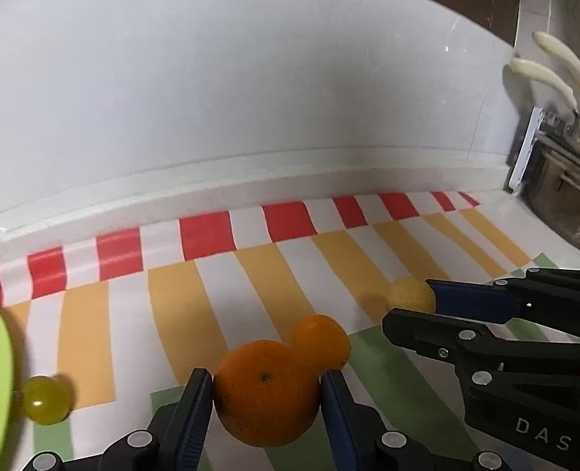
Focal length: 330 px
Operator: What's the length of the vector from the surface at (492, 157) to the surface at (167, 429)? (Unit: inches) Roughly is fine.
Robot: 22
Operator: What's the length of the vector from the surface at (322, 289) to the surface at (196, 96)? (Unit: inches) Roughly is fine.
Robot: 7
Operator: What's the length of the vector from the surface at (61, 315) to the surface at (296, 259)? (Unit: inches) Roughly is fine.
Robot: 7
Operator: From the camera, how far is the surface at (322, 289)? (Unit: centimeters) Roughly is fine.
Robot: 24
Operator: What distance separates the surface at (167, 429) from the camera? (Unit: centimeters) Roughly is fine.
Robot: 7
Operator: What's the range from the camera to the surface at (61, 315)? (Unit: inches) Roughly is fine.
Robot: 8
